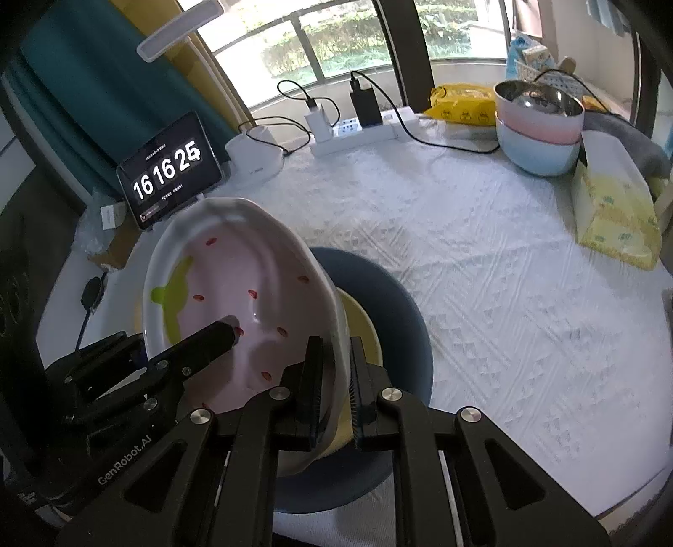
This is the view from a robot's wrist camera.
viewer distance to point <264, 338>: 6 inches.
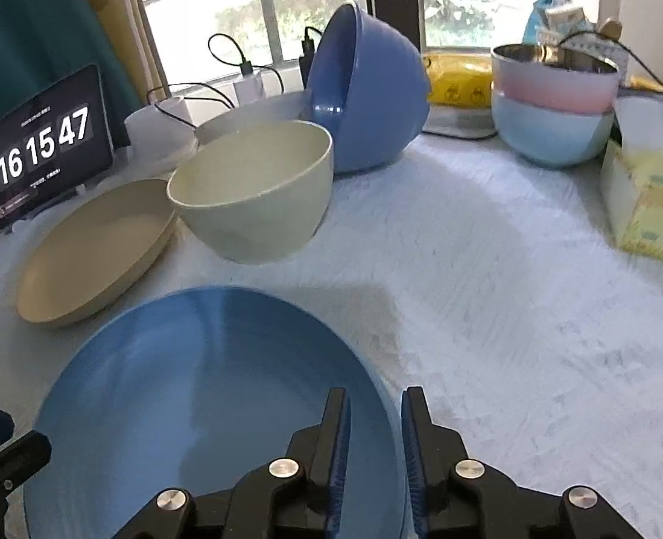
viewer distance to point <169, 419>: 7 inches.
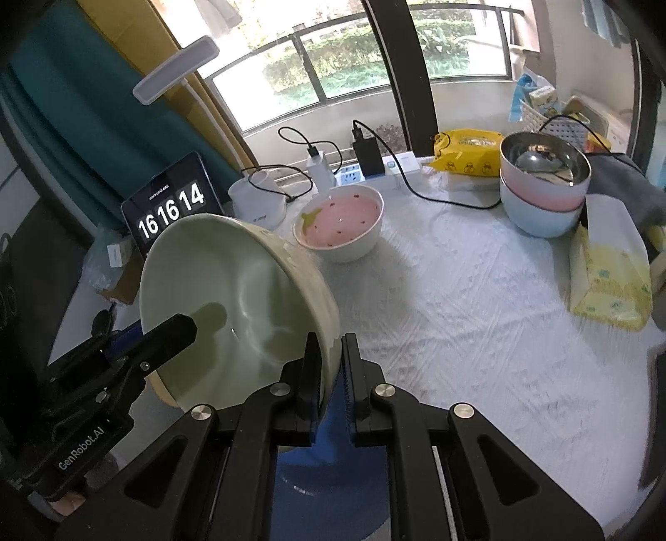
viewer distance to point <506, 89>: 46 inches.
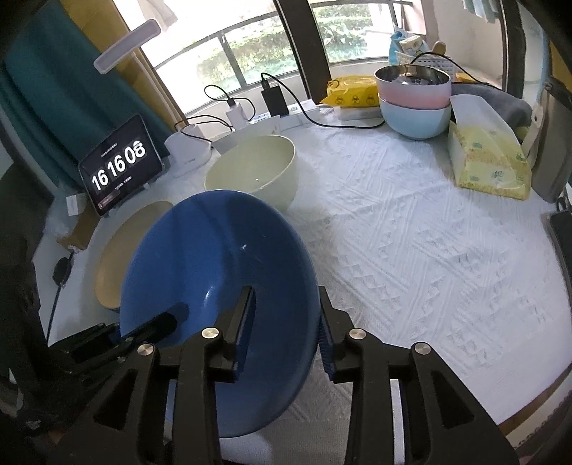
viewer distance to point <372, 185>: 10 inches.
